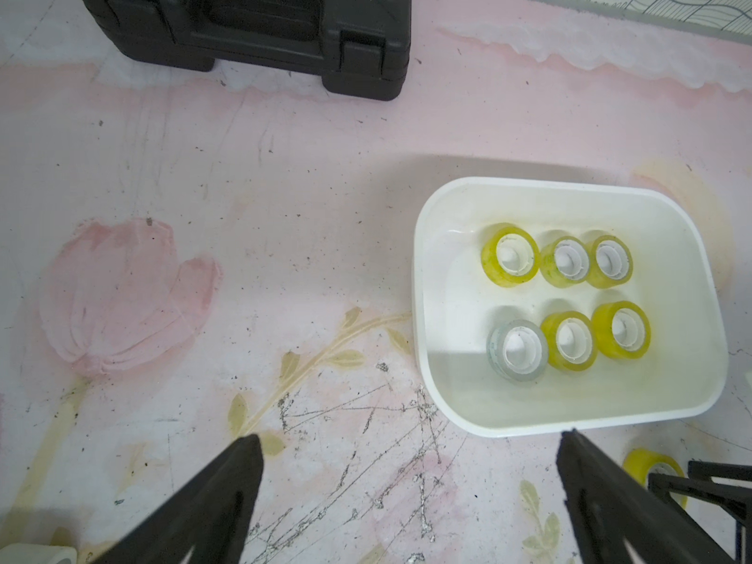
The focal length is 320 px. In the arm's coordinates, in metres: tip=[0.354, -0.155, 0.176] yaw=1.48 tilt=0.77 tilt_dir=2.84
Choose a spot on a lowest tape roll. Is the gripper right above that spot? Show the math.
Lowest tape roll: at (567, 327)
Going straight down, the gripper lands at: (371, 404)
Gap right in the picture ≈ 0.177 m
Gap up in the picture ≈ 0.058 m
Picture right, in the arm's axes = (cos(yaw), sin(yaw)) = (cos(1.48), sin(1.48)) = (0.091, 0.996)
Picture up, in the arm's axes = (-sin(yaw), cos(yaw)) = (-0.996, 0.091)
Move = gap right · picture right + gap up · picture up = 0.177 · (0.091, 0.996) + 0.058 · (-0.996, 0.091) = (-0.042, 0.182) m
New position = tip + move = (0.354, -0.155) + (-0.042, 0.182) = (0.312, 0.027) m
Length of the move = √((-0.042)² + 0.182²) = 0.187 m
Lined up (within 0.02 m)? 0.187 ≥ 0.02, so no
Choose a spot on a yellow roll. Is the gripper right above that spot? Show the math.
Yellow roll: at (511, 243)
Going straight down, the gripper lands at: (371, 404)
Gap right in the picture ≈ 0.124 m
Gap up in the picture ≈ 0.129 m
Picture right, in the arm's axes = (cos(yaw), sin(yaw)) = (cos(1.48), sin(1.48)) = (0.091, 0.996)
Picture up, in the arm's axes = (-sin(yaw), cos(yaw)) = (-0.996, 0.091)
Move = gap right · picture right + gap up · picture up = 0.124 · (0.091, 0.996) + 0.129 · (-0.996, 0.091) = (-0.117, 0.135) m
New position = tip + move = (0.354, -0.155) + (-0.117, 0.135) = (0.237, -0.020) m
Length of the move = √((-0.117)² + 0.135²) = 0.179 m
Lined up (within 0.02 m)? 0.179 ≥ 0.02, so no
